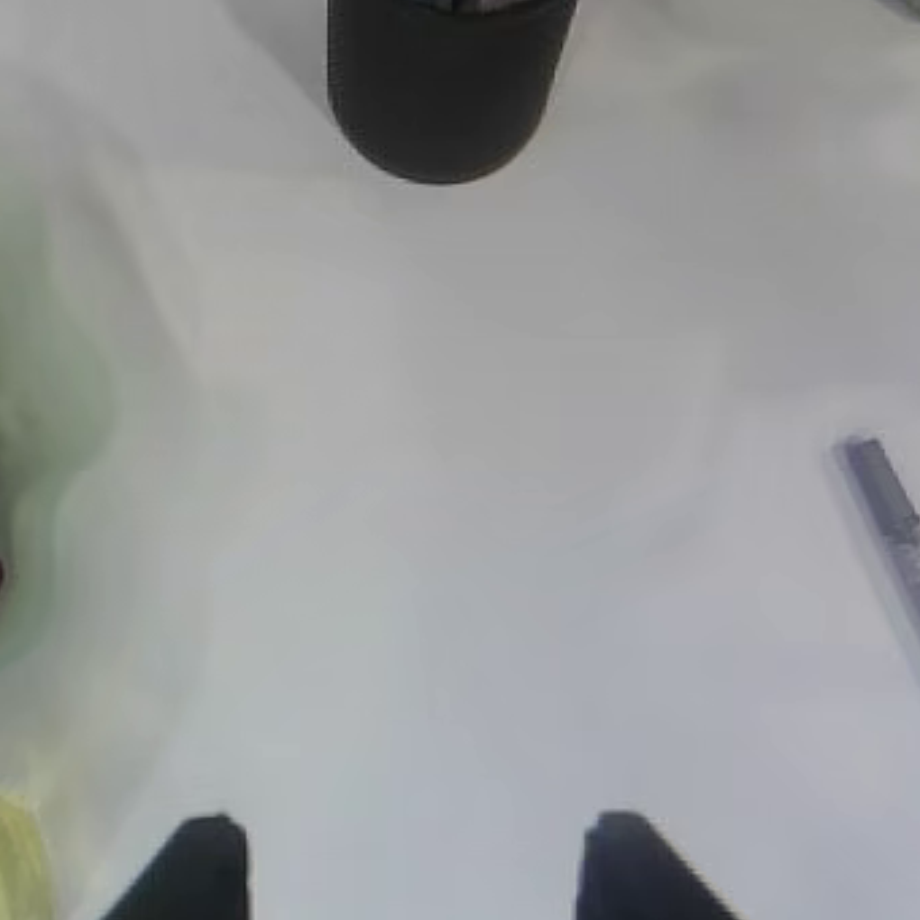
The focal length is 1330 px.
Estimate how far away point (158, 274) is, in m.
0.47
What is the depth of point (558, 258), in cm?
47.7
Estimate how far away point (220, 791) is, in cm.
43.6
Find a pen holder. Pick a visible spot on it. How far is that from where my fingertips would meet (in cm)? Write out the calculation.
Where the fingertips would meet: pixel (413, 907), depth ≈ 12.0 cm
Pen holder: pixel (437, 93), depth ≈ 42.2 cm
Ahead = object depth - fingertip depth = 42.2 - 12.0 = 30.2 cm
Right of the fingertips ≈ 1.3 cm
Down from the fingertips ≈ -17.8 cm
Distance = √(ahead² + right² + down²) = √(30.2² + 1.3² + (-17.8)²) = 35.1 cm
